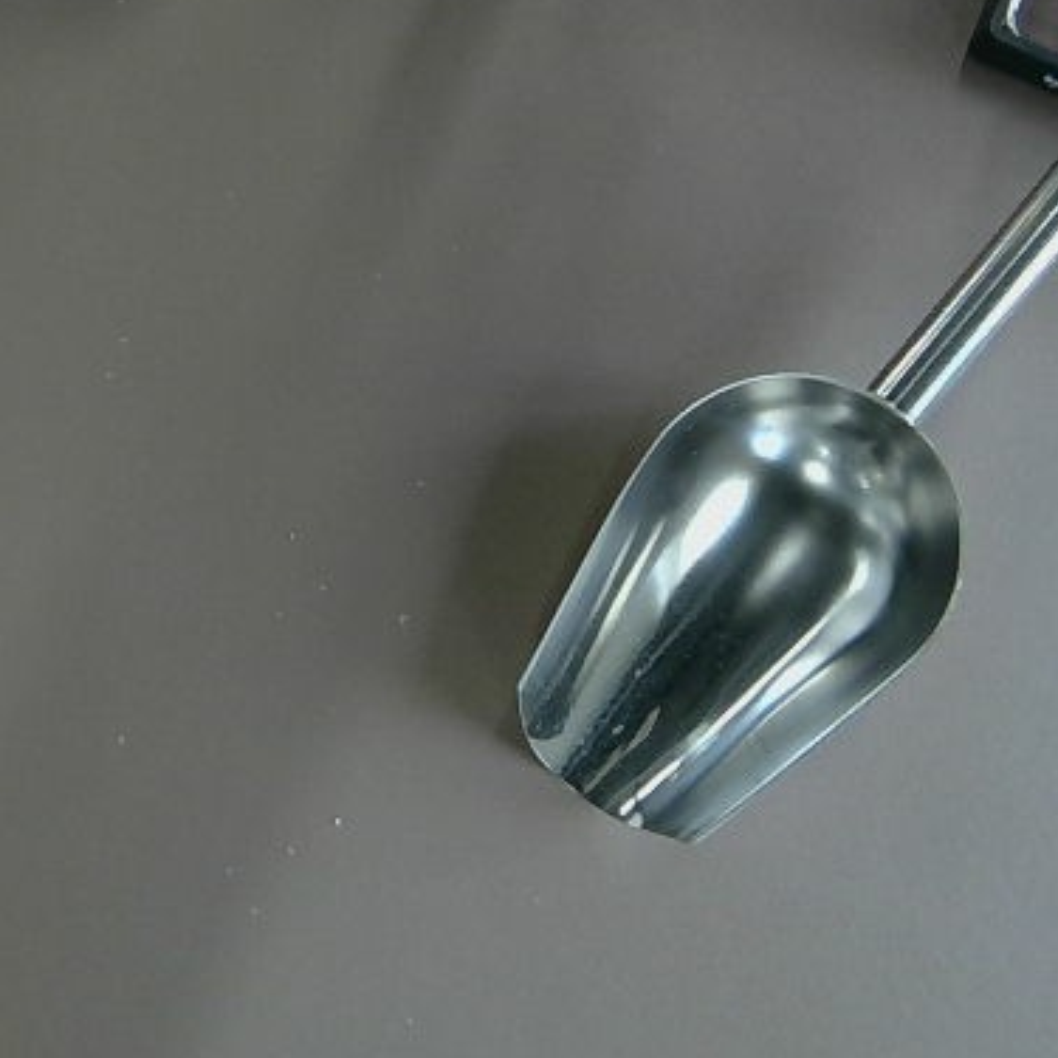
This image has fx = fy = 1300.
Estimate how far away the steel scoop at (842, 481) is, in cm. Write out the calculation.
Real span: about 8.4 cm
Endpoints: (712, 395), (958, 559)
Span in pixels = sqrt((958 - 712)^2 + (559 - 395)^2) = 296 px
Depth = focal length * real span / span in pixels = 1300 * 8.4 / 296 = 36.9 cm
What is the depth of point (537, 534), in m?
0.415
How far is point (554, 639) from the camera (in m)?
0.385
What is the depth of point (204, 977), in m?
0.390
